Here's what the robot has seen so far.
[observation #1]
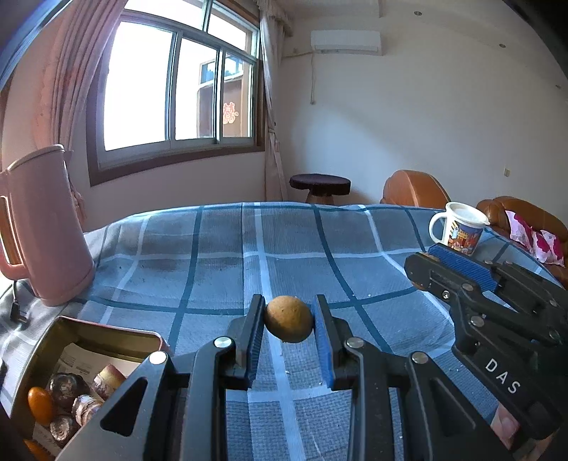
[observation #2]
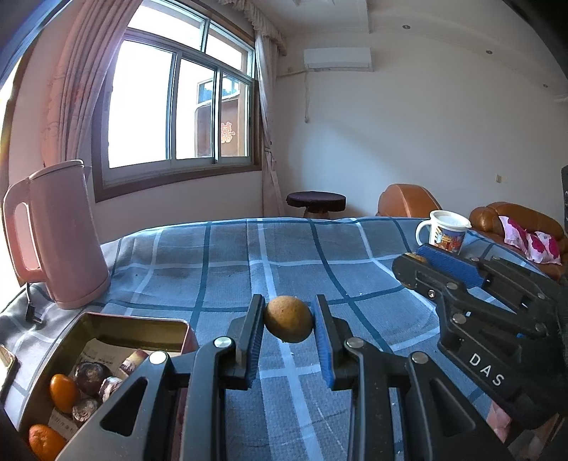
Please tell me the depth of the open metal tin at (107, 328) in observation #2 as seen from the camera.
17 cm
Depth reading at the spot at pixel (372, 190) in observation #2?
231 cm
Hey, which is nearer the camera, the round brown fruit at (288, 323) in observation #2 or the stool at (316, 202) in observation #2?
The round brown fruit
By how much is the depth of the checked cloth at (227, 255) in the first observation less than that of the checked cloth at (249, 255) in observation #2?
6 cm
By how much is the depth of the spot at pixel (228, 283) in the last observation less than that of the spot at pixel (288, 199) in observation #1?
223 cm
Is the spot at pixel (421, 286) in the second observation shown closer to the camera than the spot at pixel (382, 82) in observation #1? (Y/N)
Y
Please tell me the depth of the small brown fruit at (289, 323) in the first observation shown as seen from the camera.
10 cm
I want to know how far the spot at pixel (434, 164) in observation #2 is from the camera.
192 cm
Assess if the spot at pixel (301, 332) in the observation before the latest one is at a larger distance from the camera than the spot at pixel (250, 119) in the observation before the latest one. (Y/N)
N
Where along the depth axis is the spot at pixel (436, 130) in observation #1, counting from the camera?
170 cm
